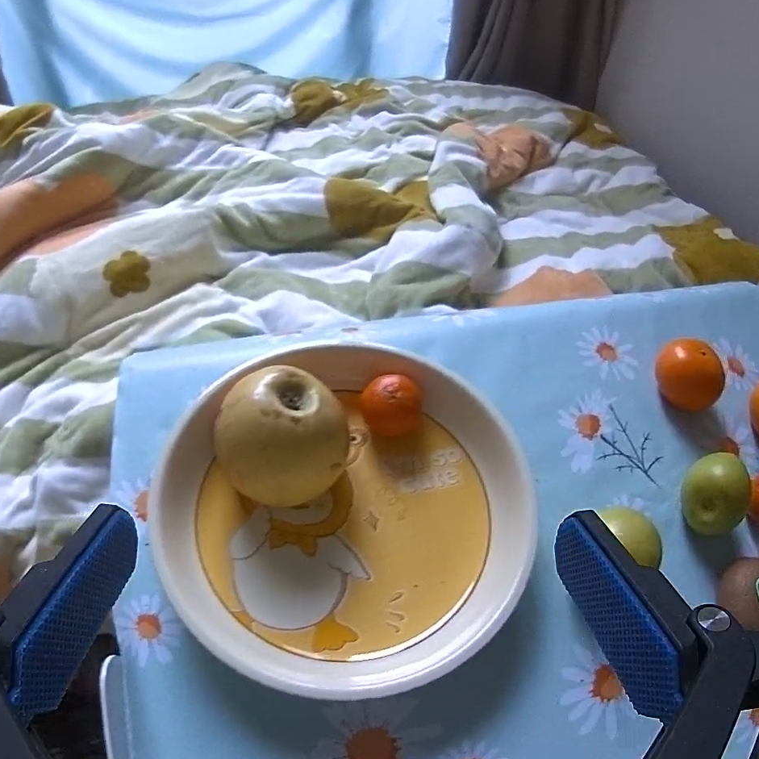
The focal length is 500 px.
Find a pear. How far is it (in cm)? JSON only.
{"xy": [281, 437], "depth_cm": 22.7}
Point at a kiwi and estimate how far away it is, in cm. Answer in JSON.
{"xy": [748, 590], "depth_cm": 20.0}
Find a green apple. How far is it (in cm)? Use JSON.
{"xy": [716, 485], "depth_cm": 23.2}
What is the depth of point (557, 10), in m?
1.063
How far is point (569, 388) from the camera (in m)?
0.328
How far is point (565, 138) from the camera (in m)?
0.946
